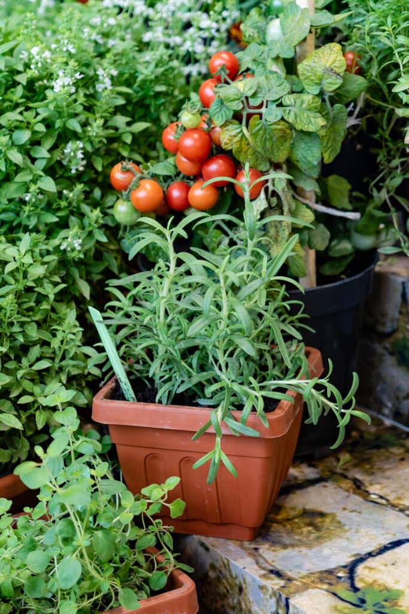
### Distance between the brown plastic pot rim at [195, 414] and the black plastic pot at [333, 343] please
about 0.23 meters

### what is distance of the black plastic pot at [333, 343] to the camera
about 1.12 meters

### How far away from the viewer does the brown plastic pot rim at [195, 414] sit?
about 0.94 meters

